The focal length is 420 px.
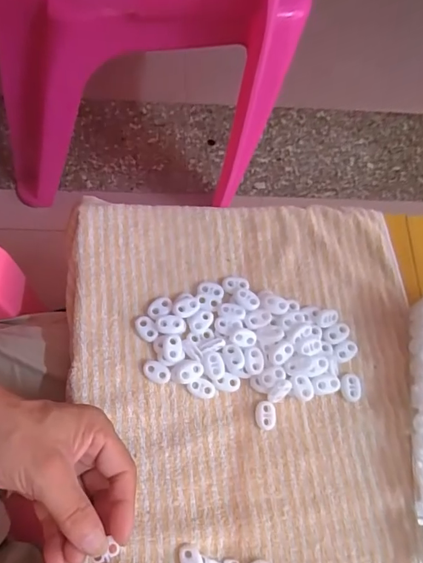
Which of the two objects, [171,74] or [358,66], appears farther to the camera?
[358,66]

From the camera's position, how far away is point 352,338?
0.368 m

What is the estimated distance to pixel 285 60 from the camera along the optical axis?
2.327 ft

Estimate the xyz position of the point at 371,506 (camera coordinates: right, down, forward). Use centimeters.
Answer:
(12.0, 17.4, 32.6)

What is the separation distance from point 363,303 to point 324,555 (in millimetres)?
204

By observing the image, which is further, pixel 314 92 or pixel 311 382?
pixel 314 92

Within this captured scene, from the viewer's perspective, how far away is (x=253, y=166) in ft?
3.451

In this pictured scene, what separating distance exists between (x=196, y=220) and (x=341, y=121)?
896mm

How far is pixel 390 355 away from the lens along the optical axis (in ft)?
1.229

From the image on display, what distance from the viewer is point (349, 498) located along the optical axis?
32.5 cm

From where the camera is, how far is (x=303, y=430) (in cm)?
33.7

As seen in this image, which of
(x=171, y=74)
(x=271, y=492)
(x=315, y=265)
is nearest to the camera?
(x=271, y=492)

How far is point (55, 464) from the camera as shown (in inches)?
8.80

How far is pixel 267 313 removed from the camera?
0.354 m

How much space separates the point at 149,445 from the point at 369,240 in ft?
0.867

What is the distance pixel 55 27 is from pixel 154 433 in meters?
0.574

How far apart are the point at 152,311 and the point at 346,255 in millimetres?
183

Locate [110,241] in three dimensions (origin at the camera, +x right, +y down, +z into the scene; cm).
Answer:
(-9.0, -3.3, 36.3)

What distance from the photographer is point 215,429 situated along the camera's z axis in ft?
1.052

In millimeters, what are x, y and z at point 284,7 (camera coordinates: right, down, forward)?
(86, -349, 612)

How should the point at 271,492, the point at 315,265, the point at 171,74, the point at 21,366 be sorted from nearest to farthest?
the point at 271,492 → the point at 21,366 → the point at 315,265 → the point at 171,74

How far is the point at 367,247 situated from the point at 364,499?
212 mm
